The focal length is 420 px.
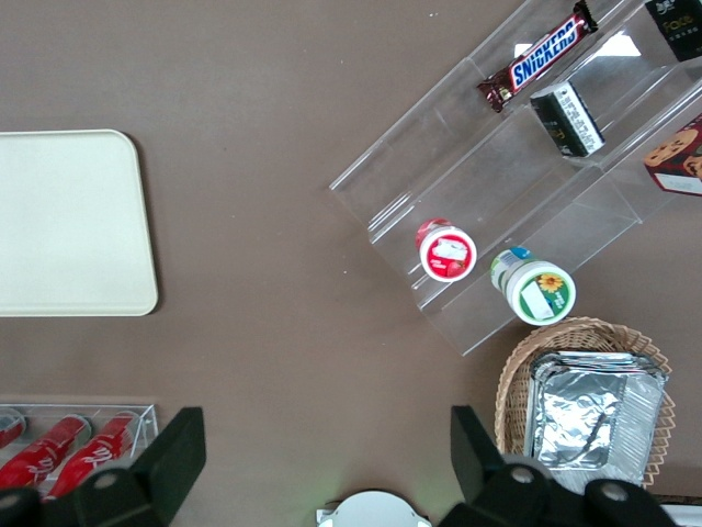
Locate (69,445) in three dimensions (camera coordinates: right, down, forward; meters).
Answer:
(-0.422, 0.267, 0.616)

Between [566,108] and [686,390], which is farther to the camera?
[686,390]

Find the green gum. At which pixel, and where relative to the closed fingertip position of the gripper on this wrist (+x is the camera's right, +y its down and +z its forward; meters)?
(534,286), offset (0.162, -0.035, 0.204)

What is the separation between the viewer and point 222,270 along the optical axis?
0.611m

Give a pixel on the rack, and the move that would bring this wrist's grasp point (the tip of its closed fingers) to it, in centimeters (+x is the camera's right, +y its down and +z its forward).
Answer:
(494,176), offset (16.8, -15.4, 32.8)

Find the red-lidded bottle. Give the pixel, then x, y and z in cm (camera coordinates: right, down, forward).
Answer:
[445,249], at (8.8, -1.4, 41.6)

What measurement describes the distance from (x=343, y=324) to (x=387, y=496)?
0.981 feet

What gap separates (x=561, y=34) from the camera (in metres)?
0.472

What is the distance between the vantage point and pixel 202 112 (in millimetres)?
557

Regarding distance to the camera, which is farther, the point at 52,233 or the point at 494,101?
the point at 52,233

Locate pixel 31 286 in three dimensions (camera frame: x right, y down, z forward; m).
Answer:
(-0.488, 0.033, 0.628)

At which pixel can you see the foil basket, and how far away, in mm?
[587,412], 578 mm

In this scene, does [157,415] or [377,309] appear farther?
[157,415]

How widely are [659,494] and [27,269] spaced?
1.040 meters

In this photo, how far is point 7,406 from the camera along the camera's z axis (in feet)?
2.238

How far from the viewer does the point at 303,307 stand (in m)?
0.620

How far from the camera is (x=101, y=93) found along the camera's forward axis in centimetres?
55.6

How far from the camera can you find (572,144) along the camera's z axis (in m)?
0.424

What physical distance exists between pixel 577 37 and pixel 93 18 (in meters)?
0.590

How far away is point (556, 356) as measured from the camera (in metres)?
0.569

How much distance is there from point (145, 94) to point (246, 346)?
1.232ft
